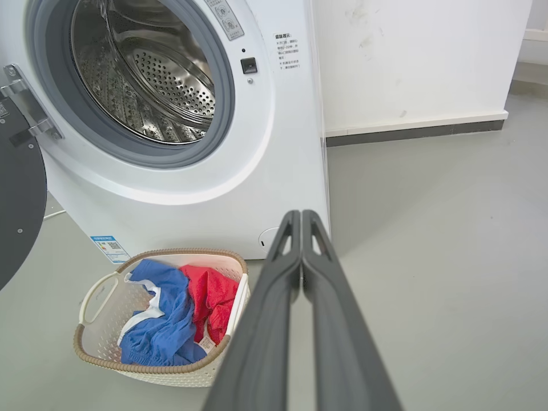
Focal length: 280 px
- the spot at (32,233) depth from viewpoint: 542 mm
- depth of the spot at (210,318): 559 mm
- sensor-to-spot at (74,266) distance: 902 mm
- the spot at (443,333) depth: 532 mm
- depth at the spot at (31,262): 960 mm
